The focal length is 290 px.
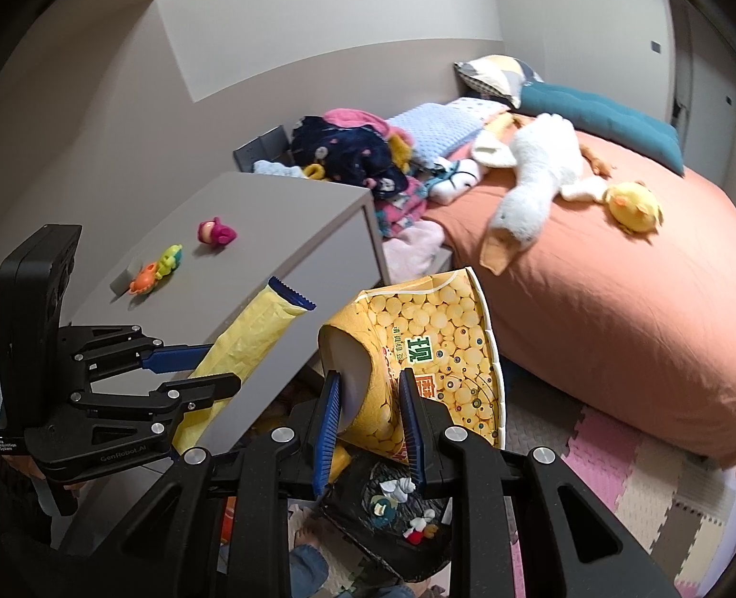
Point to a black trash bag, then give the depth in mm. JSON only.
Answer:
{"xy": [394, 510], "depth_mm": 684}

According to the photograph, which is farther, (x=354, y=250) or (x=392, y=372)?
(x=354, y=250)

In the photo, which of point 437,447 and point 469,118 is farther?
point 469,118

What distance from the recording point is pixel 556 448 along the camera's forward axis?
2.289 feet

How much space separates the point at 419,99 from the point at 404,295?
139.5cm

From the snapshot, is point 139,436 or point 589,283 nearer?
point 139,436

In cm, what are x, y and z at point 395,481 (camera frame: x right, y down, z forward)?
(8.0, 53.4, 73.7)

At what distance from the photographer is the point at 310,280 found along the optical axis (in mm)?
386

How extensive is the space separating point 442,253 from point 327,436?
0.710 meters

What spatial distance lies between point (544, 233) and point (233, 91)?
0.900m

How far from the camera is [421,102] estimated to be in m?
1.156

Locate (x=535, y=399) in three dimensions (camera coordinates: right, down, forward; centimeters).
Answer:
(55.9, 33.2, 82.2)

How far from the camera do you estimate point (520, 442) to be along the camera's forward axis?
2.458 feet

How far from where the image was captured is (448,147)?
814 mm

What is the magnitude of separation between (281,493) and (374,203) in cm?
67.4

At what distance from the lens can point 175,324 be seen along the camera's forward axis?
0.310 metres

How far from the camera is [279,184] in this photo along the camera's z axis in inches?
19.46

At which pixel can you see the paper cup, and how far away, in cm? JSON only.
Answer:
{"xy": [433, 358], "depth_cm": 12.8}

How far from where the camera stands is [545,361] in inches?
29.48
